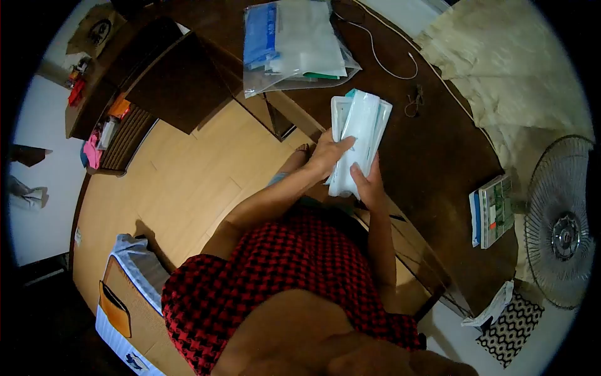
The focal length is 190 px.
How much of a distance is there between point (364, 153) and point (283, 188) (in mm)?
179

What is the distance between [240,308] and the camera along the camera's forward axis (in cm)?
17.8

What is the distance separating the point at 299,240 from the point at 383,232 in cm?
18.2

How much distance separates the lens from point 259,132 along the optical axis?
3.670ft

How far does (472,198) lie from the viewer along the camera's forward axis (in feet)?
1.565

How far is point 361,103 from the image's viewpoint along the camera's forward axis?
13.30 inches

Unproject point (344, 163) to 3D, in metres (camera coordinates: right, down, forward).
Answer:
(0.084, -0.064, 0.409)

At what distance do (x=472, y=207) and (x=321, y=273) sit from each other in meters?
0.592

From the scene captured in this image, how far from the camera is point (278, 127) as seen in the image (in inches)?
42.54

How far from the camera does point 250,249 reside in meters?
0.274

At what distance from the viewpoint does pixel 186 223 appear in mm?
1171

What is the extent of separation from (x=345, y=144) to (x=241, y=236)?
25.7 centimetres

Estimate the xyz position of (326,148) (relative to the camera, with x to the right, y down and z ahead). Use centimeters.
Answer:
(3.9, -8.2, 35.1)

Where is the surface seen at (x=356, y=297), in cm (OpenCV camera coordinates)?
(7.5, 15.2, 24.6)

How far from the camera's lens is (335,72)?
1.367 feet

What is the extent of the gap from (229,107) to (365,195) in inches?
43.13

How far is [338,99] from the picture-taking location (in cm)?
33.2
